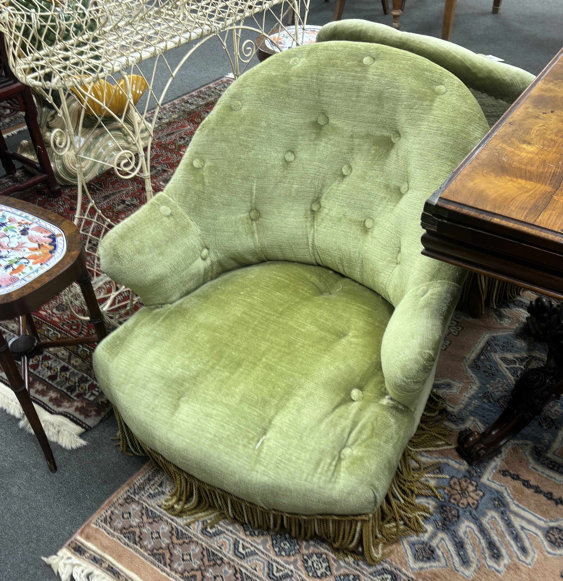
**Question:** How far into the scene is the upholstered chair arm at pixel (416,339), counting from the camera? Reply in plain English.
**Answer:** 1.50 metres, roughly.

